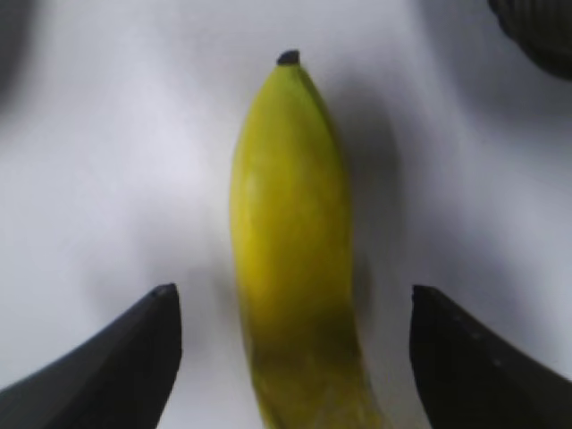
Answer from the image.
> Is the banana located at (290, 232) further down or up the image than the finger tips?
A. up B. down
A.
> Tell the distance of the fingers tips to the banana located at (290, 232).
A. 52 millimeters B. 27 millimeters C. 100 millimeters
B.
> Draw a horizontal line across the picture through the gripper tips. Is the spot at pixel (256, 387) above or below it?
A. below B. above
A.
